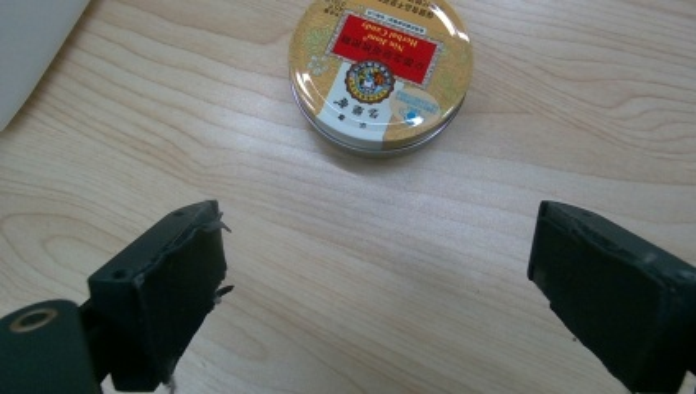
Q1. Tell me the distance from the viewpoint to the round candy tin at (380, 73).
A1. 0.132 m.

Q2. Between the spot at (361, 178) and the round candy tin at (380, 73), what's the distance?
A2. 0.042 m.

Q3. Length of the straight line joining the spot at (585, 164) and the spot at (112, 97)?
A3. 0.205 m.

